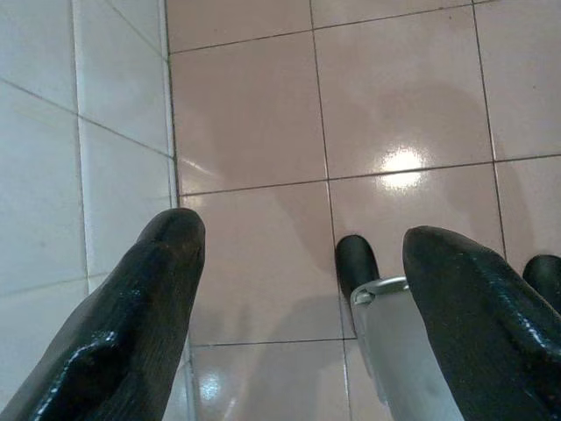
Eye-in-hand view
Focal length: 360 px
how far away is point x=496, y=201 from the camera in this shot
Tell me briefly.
In this image, the depth of point x=496, y=201 is roughly 616 mm.
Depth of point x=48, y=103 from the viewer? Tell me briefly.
The camera is separated from point x=48, y=103 by 394 mm.
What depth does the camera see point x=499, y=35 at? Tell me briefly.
The range from the camera to point x=499, y=35 is 631 mm.
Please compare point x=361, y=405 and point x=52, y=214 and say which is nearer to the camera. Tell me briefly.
Between point x=361, y=405 and point x=52, y=214, the one that comes first in depth is point x=52, y=214.
